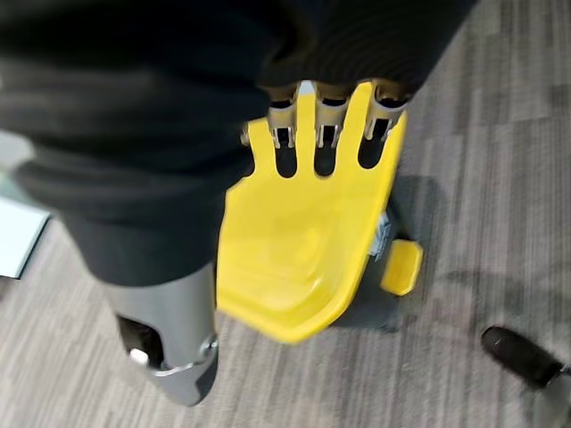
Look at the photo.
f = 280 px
| point x=27, y=176 z distance from camera | 45 millimeters |
| point x=401, y=174 z distance from camera | 698 millimeters |
| point x=77, y=387 z distance from camera | 1100 millimeters |
| point x=462, y=377 z distance from camera | 507 millimeters |
